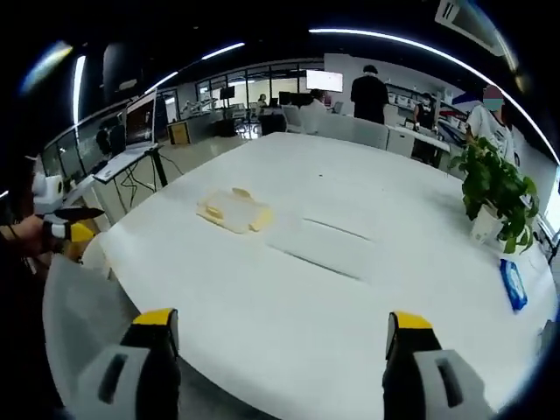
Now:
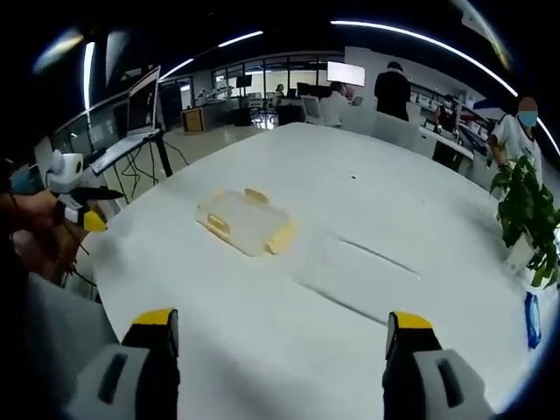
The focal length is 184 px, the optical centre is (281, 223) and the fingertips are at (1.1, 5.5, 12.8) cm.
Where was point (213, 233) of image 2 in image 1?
[210, 221]
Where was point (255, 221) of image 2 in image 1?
[241, 211]
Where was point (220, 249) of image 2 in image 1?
[214, 231]
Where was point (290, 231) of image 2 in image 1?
[270, 215]
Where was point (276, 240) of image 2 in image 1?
[258, 221]
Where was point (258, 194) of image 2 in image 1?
[243, 191]
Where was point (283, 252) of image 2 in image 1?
[263, 229]
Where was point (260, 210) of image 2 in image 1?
[245, 204]
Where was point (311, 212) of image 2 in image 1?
[286, 202]
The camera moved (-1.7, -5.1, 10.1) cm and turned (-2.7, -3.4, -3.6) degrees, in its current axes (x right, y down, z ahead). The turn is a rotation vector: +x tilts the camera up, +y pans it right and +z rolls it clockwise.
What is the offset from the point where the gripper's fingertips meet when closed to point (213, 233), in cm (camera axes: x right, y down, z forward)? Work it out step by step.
Same point in image 1: (210, 221)
Lens distortion: small
Without the rotation = (210, 221) rotated by (2.7, 3.4, 3.6) degrees = (223, 208)
Parallax in y = 208 - 233 = -25 px
Pixels from centre = 208 - 223 = -15 px
Depth = (focal length · move down - pixels from centre · move ahead) / parallax = (184 · (-5.1) - (-15) · 10.1) / (-25) = (-938.4 - (-151.5)) / (-25) = -786.9 / (-25) = 31.5 cm
Right of the camera ≈ -12.0 cm
Down from the camera ≈ 1.7 cm
From the fingertips = (right, down, depth) - fingertips = (-12.0, 1.7, 31.5) - (1.1, 5.5, 12.8) = (-13.1, -3.8, 18.7) cm
If I closed now, would that point be between the fingertips? no
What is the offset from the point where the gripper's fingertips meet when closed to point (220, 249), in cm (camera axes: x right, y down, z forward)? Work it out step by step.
Same point in image 1: (214, 231)
Lens distortion: small
Without the rotation = (214, 231) rotated by (2.7, 3.4, 3.6) degrees = (226, 218)
Parallax in y = 218 - 249 = -31 px
Pixels from centre = 218 - 223 = -5 px
Depth = (focal length · move down - pixels from centre · move ahead) / parallax = (184 · (-5.1) - (-5) · 10.1) / (-31) = (-938.4 - (-50.5)) / (-31) = -887.9 / (-31) = 28.6 cm
Right of the camera ≈ -9.9 cm
Down from the camera ≈ 4.2 cm
From the fingertips = (right, down, depth) - fingertips = (-9.9, 4.2, 28.6) - (1.1, 5.5, 12.8) = (-11.0, -1.3, 15.8) cm
If I closed now, would that point be between the fingertips? no
